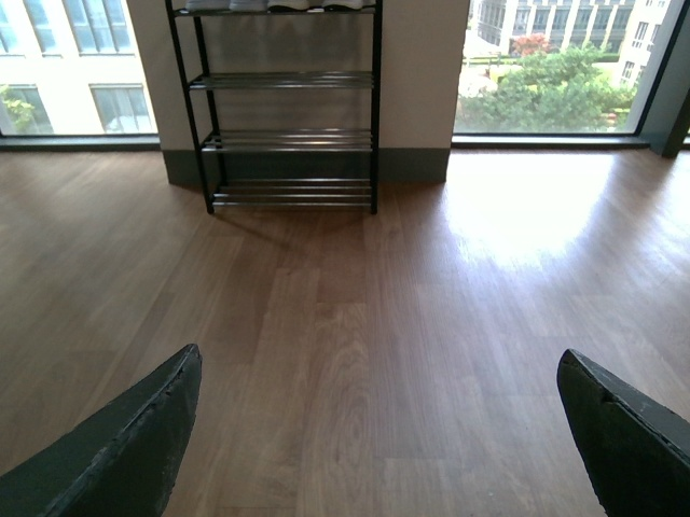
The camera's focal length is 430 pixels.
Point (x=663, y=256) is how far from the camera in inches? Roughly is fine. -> 43
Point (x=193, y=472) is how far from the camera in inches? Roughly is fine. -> 25
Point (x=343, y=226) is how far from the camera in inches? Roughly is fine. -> 49
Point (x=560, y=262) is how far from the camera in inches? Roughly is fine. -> 42
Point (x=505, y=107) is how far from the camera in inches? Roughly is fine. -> 65
